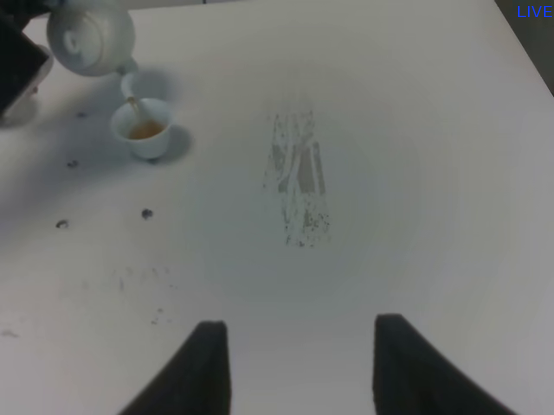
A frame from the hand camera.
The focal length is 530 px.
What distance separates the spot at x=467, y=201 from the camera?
0.472 metres
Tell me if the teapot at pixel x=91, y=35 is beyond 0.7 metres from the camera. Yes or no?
no
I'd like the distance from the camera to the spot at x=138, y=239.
0.459 metres
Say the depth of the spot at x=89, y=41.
0.457 metres
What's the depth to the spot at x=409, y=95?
0.567 metres
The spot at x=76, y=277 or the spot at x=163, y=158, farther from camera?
the spot at x=163, y=158
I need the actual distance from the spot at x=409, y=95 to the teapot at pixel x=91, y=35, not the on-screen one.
0.321 metres
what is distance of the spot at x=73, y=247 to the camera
0.456 metres
